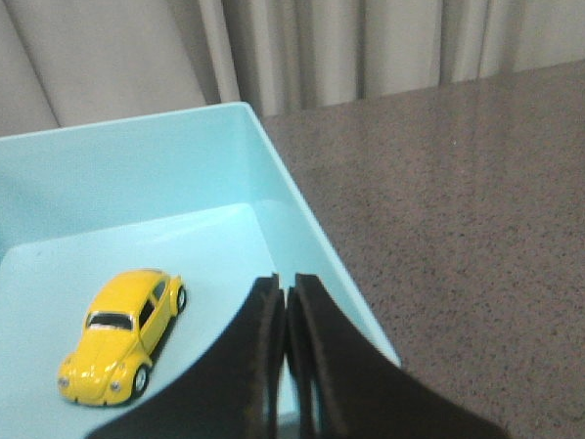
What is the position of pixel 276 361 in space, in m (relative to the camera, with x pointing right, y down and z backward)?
(-0.003, 0.028, -0.097)

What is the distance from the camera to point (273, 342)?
0.097 metres

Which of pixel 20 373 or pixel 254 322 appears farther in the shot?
pixel 20 373

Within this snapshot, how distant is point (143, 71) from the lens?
58.5cm

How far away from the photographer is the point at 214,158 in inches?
16.83

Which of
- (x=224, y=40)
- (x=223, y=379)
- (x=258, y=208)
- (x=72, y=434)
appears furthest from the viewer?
(x=224, y=40)

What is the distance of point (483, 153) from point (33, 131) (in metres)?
0.525

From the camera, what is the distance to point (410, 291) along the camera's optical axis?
1.121 ft

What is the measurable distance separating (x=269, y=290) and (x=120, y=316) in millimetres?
208

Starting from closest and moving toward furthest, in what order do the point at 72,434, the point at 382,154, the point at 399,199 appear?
1. the point at 72,434
2. the point at 399,199
3. the point at 382,154

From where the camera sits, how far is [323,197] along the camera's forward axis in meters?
0.462

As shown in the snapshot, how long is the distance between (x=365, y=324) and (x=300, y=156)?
380 mm

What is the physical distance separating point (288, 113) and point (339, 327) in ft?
1.984

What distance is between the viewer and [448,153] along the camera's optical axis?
20.55 inches

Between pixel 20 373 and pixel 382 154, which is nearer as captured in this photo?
pixel 20 373

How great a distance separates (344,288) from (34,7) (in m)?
0.518

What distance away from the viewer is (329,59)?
0.666 m

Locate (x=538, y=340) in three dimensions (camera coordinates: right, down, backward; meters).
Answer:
(0.148, 0.073, -0.298)

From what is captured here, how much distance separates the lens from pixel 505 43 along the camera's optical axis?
29.58 inches

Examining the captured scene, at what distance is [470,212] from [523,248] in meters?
0.060

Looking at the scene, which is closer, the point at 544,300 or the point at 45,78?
the point at 544,300

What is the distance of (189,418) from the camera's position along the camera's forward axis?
0.062 meters

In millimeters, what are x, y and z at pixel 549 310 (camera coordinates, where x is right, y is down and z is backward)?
(165, 58, -317)
